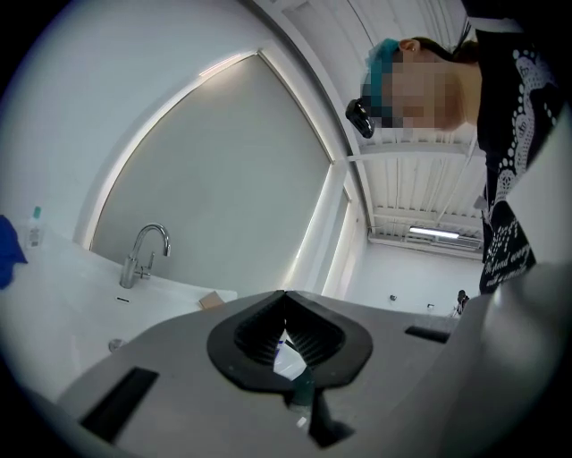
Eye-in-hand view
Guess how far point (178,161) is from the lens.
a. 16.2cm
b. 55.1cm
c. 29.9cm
b. 55.1cm
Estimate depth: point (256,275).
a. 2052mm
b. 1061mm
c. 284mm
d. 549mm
b. 1061mm
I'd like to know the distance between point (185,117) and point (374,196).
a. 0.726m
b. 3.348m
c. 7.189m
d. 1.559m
b. 3.348m
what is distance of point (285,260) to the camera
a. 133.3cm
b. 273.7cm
a. 133.3cm
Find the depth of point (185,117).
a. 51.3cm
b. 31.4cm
a. 51.3cm
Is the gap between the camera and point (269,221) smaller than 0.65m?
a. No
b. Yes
a. No
